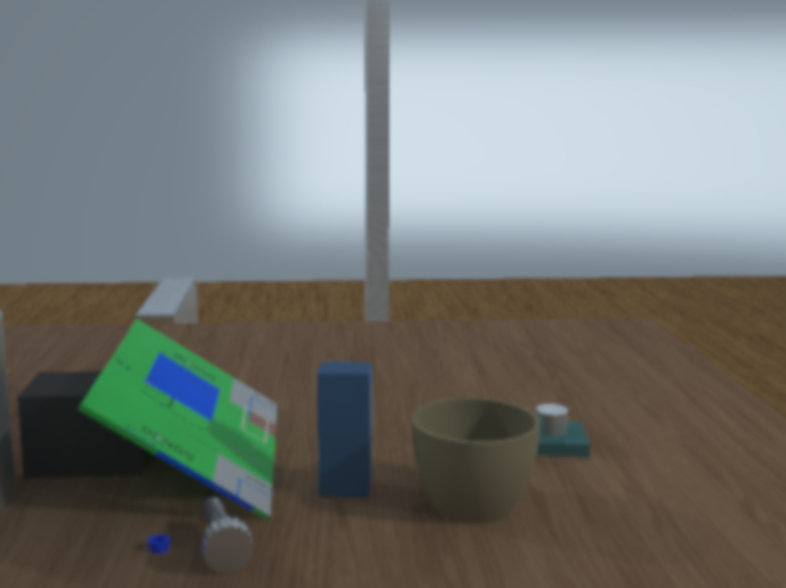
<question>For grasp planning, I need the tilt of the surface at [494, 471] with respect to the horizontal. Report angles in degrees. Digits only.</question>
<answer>81</answer>
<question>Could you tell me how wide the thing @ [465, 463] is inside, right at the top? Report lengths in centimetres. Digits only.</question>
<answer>6.3</answer>
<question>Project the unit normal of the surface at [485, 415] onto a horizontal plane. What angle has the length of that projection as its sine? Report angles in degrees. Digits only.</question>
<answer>86</answer>
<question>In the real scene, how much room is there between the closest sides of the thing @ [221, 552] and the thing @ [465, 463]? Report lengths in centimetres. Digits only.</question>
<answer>9.8</answer>
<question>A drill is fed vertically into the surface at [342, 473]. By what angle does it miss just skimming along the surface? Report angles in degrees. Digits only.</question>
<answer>0</answer>
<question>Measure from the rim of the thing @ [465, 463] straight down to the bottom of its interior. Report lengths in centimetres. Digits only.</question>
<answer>4.2</answer>
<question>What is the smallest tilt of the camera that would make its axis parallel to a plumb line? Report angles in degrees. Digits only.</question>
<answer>77</answer>
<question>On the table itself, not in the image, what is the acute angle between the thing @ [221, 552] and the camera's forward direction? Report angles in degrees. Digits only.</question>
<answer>20</answer>
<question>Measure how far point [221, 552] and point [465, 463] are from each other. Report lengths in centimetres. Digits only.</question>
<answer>12.8</answer>
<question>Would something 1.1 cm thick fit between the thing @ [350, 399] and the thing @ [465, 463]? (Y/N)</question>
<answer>Y</answer>
